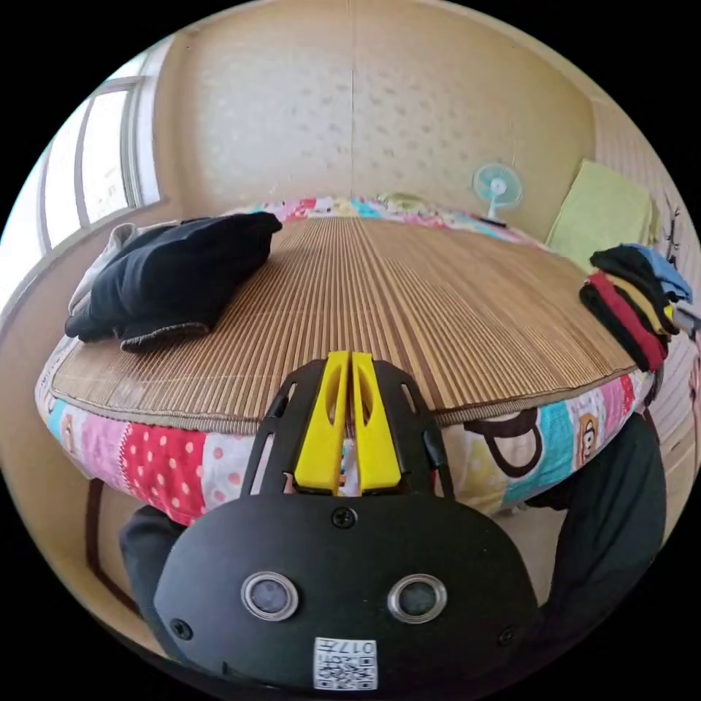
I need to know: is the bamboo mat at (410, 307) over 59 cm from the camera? No.
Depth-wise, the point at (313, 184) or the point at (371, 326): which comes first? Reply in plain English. The point at (371, 326), I think.
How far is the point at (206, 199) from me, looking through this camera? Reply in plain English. The point at (206, 199) sits about 108.1 cm away.
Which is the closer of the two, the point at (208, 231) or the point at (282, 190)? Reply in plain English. the point at (208, 231)
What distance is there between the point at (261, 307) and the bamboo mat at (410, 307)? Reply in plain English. roughly 19.3 cm
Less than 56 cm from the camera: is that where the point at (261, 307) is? Yes.
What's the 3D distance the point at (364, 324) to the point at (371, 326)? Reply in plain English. 0.8 cm or so.
